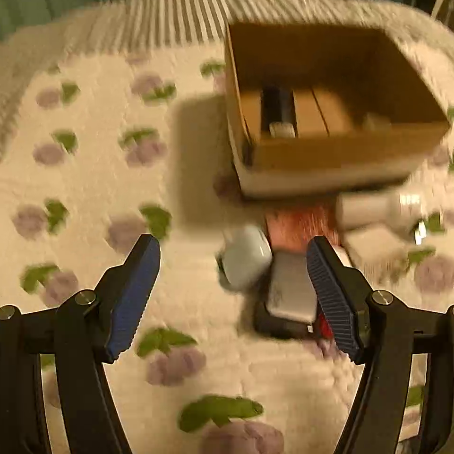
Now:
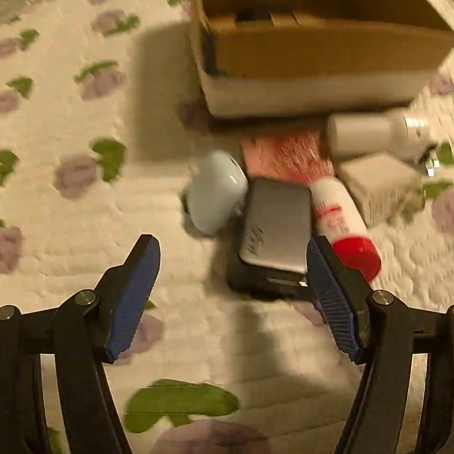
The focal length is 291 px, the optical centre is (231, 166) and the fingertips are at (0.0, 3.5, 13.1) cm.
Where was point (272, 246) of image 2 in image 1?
[289, 300]
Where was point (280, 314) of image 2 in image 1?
[294, 351]
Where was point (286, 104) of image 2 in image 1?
[303, 187]
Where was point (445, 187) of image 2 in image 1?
[428, 253]
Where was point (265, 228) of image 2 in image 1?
[284, 286]
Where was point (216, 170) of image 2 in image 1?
[248, 244]
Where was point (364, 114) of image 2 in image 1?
[366, 192]
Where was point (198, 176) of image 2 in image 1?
[232, 244]
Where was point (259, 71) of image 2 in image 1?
[283, 164]
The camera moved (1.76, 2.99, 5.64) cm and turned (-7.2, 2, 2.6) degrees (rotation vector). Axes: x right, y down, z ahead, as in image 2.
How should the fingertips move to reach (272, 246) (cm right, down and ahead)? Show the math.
Same point in image 1: (289, 300)
Lens distortion: too large to triangulate
Depth ≈ 14.8 cm
Right of the camera = (x - centre x) · depth / focal length = (272 - 231) · 14.8 / 291 = 2.1 cm
Down from the camera = (y - centre y) · depth / focal length = (246 - 166) · 14.8 / 291 = 4.1 cm
From the fingertips = (right, down, depth) - fingertips = (2.1, 4.1, 14.8) - (0.0, 3.5, 13.1) = (2.1, 0.6, 1.7) cm
Between the fingers? maybe
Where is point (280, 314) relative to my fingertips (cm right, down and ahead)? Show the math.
Same point in image 1: (294, 351)
Lens distortion: too large to triangulate
Depth ≈ 14.3 cm
Right of the camera ≈ 2.7 cm
Down from the camera ≈ 8.1 cm
From the fingertips = (right, down, depth) - fingertips = (2.7, 8.1, 14.3) - (0.0, 3.5, 13.1) = (2.7, 4.6, 1.2) cm
Between the fingers? no
